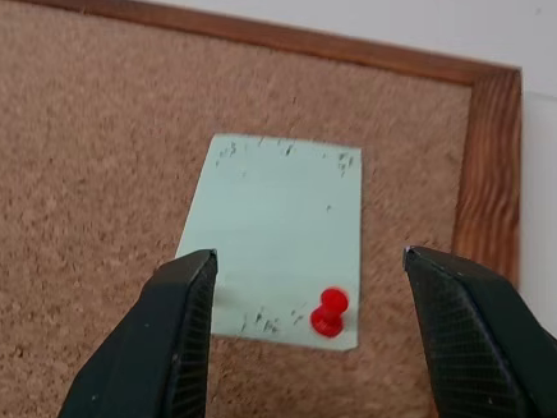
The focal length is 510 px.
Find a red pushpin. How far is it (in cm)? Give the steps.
Location: (327, 322)
Edges: (321, 334), (342, 290)
Span in the image = √((342 − 321)² + (334 − 290)²) = 49 px
Physical span ≈ 1.2 cm
Depth = focal length × physical span / span in the image = 510 × 1.2 / 49 = 12.5 cm
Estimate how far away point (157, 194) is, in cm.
15.7
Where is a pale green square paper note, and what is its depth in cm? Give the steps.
Location: (276, 201)
Edges: (183, 233), (359, 248)
Span in the image = √((359 − 183)² + (248 − 233)²) = 177 px
Physical span ≈ 5.1 cm
Depth = focal length × physical span / span in the image = 510 × 5.1 / 177 = 14.7 cm
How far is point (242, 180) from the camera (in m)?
0.16
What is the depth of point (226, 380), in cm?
11.7
